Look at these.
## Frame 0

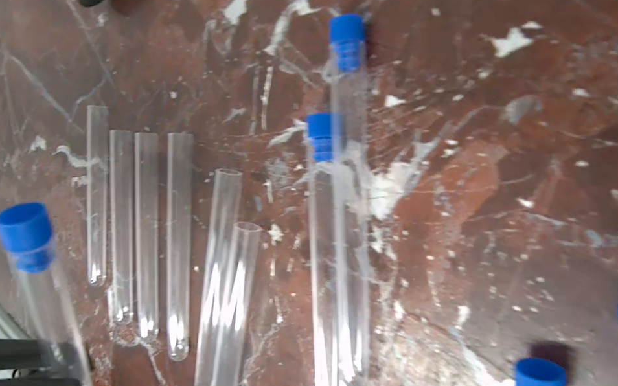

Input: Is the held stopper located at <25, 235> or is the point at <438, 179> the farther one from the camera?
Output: The point at <438, 179>
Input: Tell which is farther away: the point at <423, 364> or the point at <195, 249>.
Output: The point at <195, 249>
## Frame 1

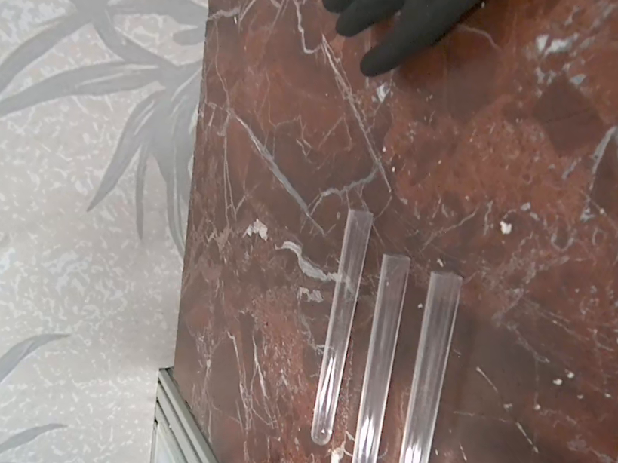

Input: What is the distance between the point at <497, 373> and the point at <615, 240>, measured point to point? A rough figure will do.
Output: 7 cm
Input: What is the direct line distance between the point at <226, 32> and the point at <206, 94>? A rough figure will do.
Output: 7 cm
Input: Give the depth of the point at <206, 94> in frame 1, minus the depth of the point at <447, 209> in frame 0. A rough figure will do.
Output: 42 cm
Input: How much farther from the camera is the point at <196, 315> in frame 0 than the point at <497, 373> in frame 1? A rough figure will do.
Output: 8 cm
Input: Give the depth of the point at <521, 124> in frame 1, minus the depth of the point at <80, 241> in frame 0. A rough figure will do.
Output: -19 cm
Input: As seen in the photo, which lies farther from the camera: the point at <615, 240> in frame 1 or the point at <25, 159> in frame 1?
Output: The point at <25, 159> in frame 1
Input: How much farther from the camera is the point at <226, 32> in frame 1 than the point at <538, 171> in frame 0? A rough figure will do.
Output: 39 cm
